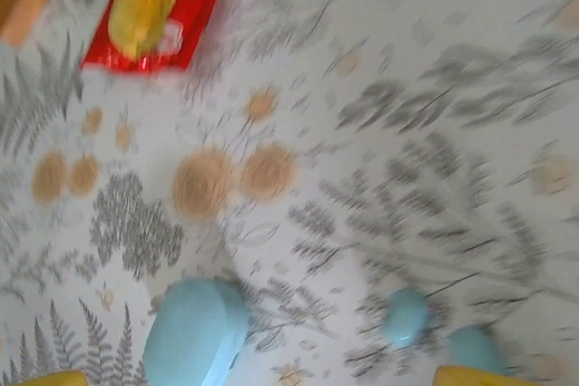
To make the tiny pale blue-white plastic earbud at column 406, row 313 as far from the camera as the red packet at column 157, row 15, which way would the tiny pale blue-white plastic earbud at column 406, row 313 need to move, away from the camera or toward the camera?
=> away from the camera
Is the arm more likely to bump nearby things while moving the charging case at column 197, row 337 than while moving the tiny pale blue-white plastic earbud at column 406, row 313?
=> yes
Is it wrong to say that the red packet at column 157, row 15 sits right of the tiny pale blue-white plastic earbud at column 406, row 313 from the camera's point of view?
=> yes
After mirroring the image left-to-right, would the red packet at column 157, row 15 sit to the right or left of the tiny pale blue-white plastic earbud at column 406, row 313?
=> right
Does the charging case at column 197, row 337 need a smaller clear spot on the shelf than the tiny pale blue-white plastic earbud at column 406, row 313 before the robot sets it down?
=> no
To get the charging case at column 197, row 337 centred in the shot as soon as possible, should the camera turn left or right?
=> left
